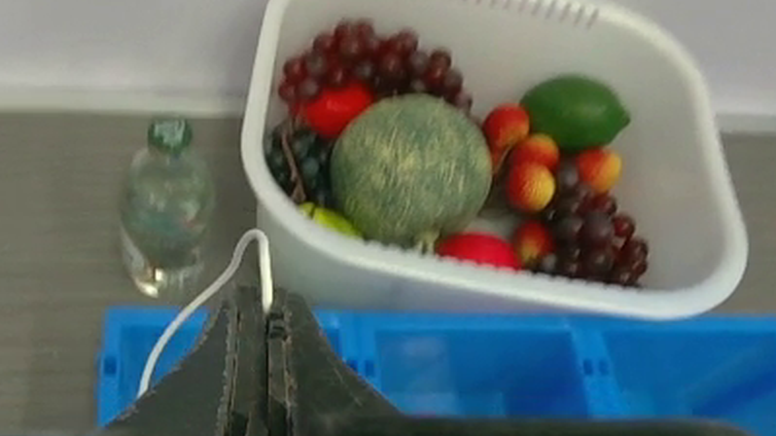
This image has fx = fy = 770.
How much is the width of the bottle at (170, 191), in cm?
5.9 cm, roughly.
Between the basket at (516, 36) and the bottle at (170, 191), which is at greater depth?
I think the basket.
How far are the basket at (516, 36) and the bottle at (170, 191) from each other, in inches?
~13.2 in
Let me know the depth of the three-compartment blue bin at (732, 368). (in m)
The camera is 0.542 m from the three-compartment blue bin at (732, 368).
